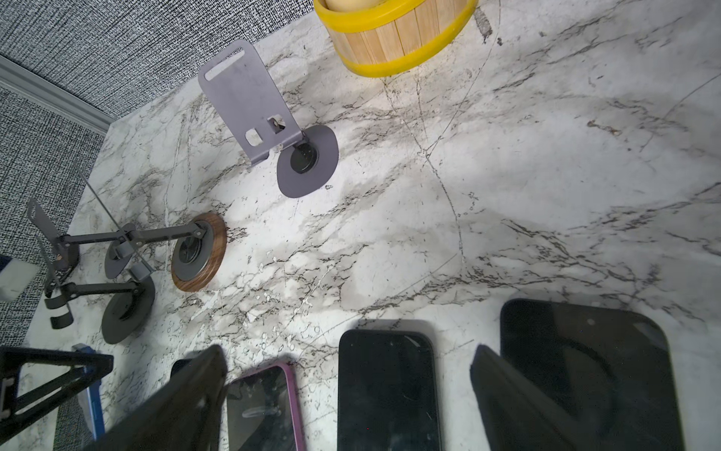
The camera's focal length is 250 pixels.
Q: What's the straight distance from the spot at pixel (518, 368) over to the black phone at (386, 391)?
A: 8.4 cm
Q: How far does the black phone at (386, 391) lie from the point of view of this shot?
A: 17.6 cm
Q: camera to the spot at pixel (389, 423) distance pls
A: 16.9 cm
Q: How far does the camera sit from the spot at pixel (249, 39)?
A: 46.8 cm
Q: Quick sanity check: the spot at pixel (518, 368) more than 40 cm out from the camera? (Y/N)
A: N
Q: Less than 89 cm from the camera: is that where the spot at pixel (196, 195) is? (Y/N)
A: Y
